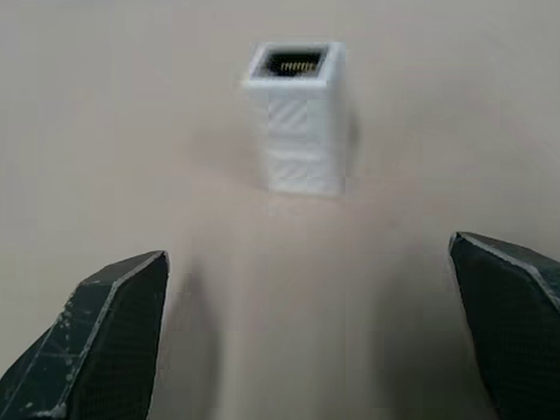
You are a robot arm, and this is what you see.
Input: I'm checking: pixel (x=500, y=404) further than 4 inches from the camera? True or false?
Output: false
Input: the depth at pixel (x=328, y=240) (inches)? A rough figure will do.
Output: 5 inches
Input: Compared with pixel (x=272, y=86), is pixel (x=348, y=181) farther from the camera? True or false?
Output: true
Input: What distance separates pixel (x=500, y=404) from pixel (x=328, y=240) (inches)? A rough figure will do.
Output: 2 inches
Input: What is the depth value of pixel (x=349, y=271) (inches)? A rough figure will do.
Output: 4 inches
Input: depth from camera for pixel (x=247, y=290)
I need it in inches. A rough figure will do.
Output: 4 inches
Input: Estimate depth: pixel (x=281, y=117). I need it in inches. A rough figure will do.
Output: 4 inches
